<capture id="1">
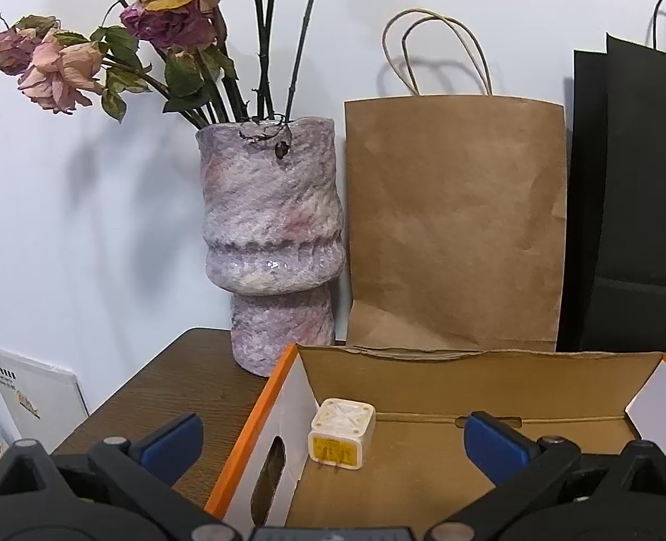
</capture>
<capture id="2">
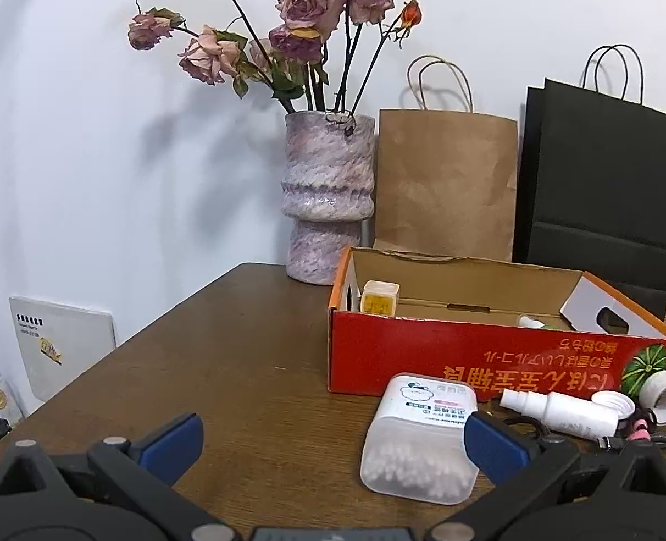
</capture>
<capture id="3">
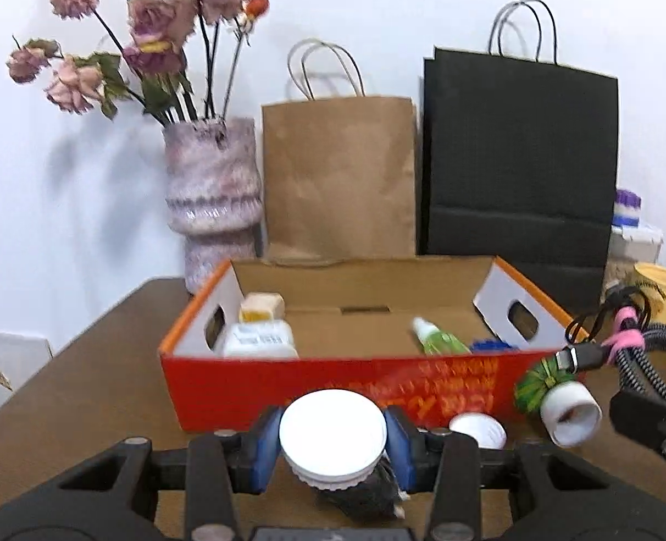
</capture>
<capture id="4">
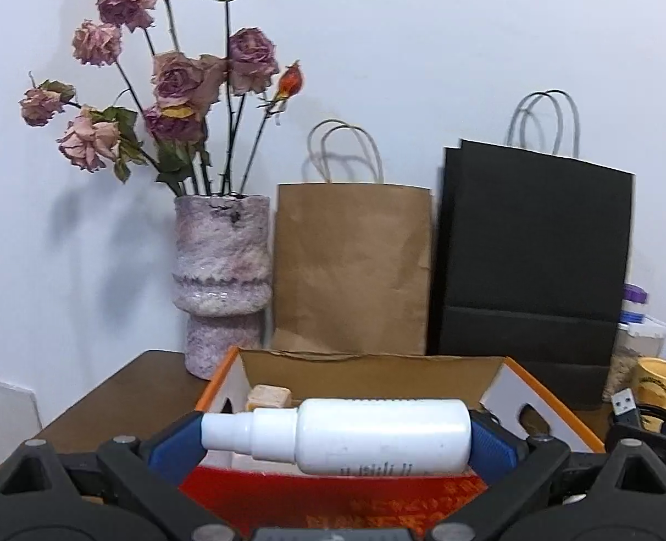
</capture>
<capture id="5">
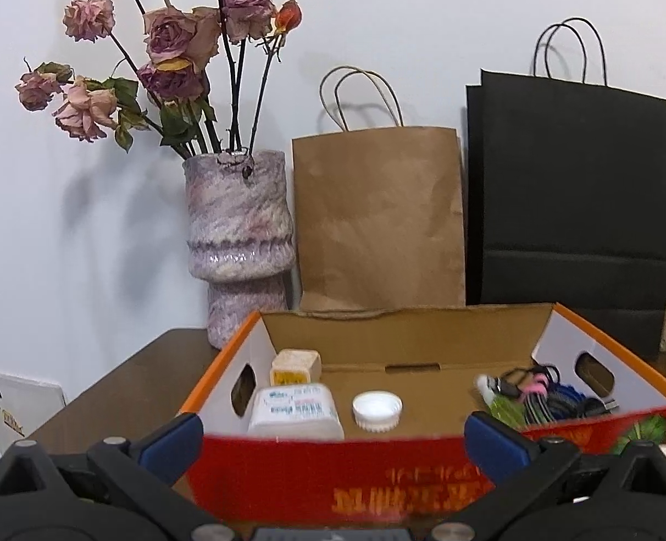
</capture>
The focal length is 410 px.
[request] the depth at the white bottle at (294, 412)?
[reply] ~26.8 cm
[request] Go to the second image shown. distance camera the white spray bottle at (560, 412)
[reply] ~25.4 cm
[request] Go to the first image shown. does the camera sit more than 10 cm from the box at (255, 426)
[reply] yep
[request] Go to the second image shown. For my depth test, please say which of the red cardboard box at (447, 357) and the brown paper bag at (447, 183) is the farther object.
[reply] the brown paper bag
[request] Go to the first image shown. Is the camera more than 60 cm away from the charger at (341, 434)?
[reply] nope
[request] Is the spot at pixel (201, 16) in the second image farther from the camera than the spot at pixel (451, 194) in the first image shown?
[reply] yep
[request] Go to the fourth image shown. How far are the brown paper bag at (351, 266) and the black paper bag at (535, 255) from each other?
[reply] ~23.3 cm
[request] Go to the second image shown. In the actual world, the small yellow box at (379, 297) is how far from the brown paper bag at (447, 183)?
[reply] ~21.2 cm
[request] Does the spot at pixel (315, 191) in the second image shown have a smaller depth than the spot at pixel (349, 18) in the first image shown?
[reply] nope
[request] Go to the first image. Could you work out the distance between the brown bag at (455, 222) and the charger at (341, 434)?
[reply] ~20.2 cm
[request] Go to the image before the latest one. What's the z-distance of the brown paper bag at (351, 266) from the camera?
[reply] ~52.4 cm
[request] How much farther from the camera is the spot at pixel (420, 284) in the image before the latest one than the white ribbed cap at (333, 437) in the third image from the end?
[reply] 39.7 cm
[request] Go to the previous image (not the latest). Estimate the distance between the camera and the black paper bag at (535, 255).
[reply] ~45.8 cm
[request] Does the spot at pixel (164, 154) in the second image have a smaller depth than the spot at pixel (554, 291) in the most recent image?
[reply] nope
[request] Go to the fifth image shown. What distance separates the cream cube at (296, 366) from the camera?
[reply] ~36.8 cm
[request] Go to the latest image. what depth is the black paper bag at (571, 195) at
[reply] ~39.2 cm
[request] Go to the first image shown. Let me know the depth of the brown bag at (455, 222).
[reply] ~34.6 cm
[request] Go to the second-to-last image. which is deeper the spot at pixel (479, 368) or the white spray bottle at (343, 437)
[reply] the spot at pixel (479, 368)
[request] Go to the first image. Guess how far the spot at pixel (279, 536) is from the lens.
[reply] ~5.4 cm
